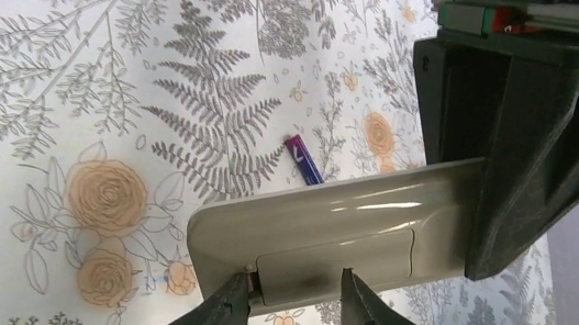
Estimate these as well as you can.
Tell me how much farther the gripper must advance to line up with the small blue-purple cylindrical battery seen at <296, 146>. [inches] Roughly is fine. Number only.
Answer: 6
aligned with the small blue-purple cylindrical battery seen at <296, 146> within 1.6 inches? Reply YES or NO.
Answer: NO
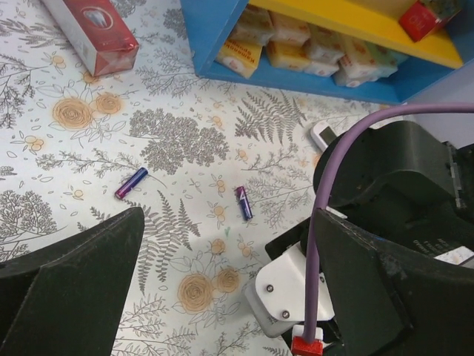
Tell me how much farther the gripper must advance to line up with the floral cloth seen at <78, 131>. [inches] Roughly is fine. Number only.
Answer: 6
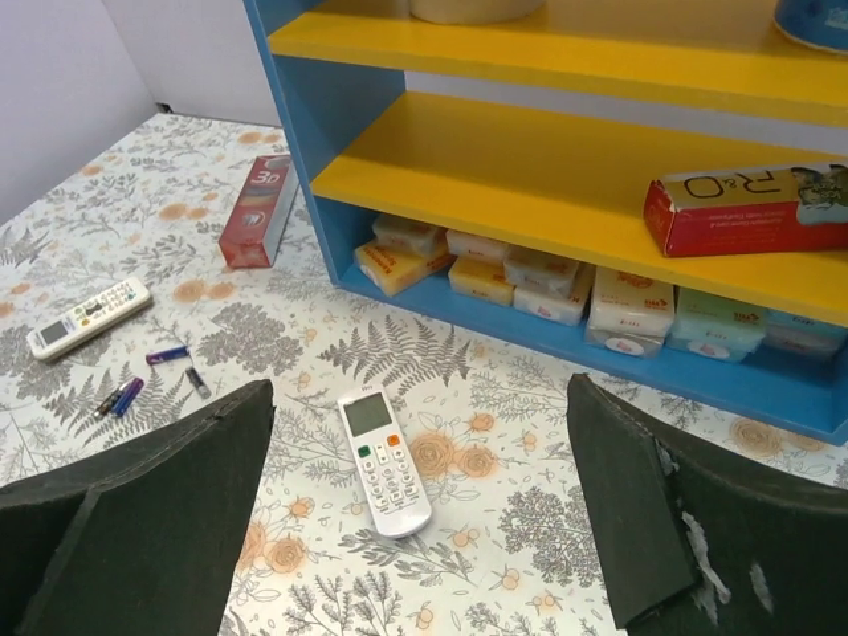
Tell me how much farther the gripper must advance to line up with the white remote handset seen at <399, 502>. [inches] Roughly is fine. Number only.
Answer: 3
